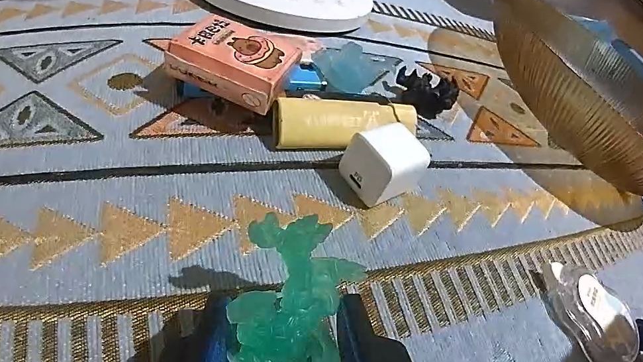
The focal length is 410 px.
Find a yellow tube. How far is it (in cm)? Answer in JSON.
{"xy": [340, 121], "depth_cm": 19.2}
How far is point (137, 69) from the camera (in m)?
0.206
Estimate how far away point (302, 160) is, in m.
0.191
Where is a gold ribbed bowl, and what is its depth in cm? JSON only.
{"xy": [591, 103], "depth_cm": 20.1}
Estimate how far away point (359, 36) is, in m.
0.296
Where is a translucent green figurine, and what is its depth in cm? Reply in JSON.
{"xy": [289, 308], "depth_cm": 10.8}
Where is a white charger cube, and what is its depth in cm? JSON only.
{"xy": [386, 164], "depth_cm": 16.4}
